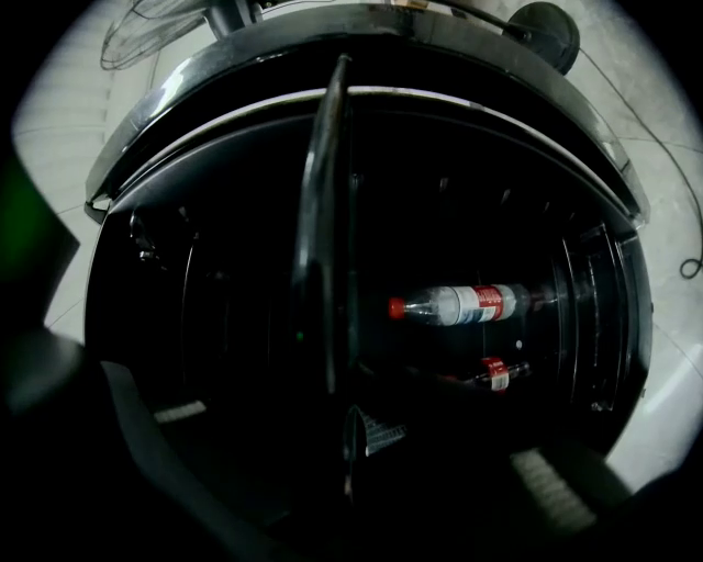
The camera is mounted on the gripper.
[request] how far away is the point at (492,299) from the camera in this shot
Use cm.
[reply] 22.5cm
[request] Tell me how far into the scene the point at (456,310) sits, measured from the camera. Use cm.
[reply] 23.0cm
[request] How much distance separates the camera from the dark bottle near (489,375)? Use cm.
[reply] 17.0cm
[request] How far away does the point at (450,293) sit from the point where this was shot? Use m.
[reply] 0.241m
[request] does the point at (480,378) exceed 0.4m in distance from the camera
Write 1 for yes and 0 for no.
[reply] 0
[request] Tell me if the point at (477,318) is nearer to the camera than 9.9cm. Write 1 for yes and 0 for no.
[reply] 0
